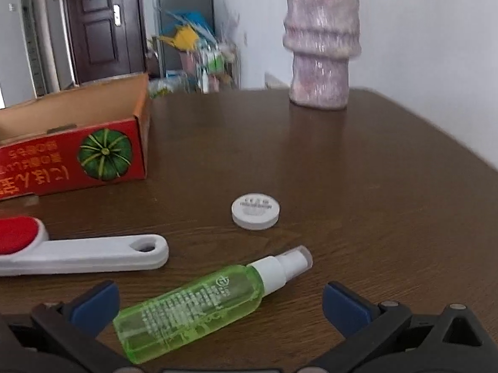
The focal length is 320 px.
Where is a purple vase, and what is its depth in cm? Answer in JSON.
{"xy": [322, 1], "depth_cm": 38.4}
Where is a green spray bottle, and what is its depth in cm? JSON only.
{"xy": [161, 325], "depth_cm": 15.5}
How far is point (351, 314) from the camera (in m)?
0.100
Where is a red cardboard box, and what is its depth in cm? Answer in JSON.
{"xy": [78, 138], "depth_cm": 28.2}
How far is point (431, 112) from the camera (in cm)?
47.4
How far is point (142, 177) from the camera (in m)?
0.327
